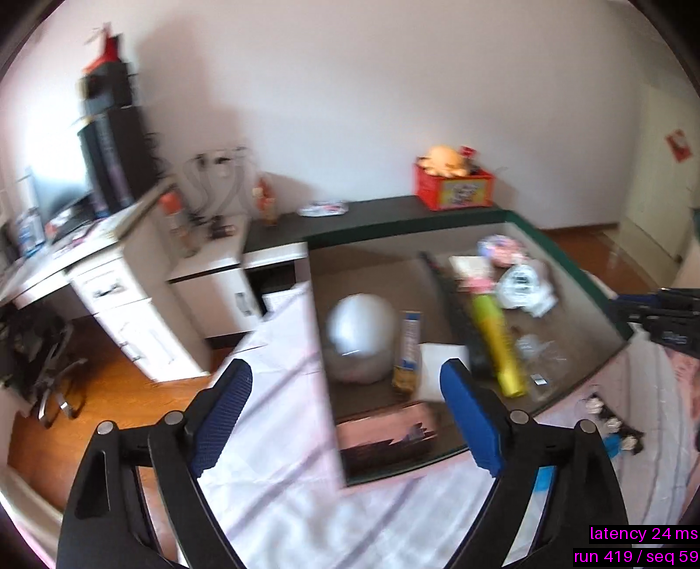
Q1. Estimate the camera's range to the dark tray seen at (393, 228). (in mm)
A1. About 291 mm

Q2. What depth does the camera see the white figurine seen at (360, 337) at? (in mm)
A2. About 169 mm

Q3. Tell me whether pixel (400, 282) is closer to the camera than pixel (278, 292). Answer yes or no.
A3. Yes

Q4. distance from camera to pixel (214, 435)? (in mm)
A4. About 70 mm

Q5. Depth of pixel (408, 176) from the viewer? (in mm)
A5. About 1198 mm

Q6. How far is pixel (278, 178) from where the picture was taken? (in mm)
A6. About 1093 mm

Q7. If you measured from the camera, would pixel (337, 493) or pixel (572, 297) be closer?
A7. Pixel (337, 493)

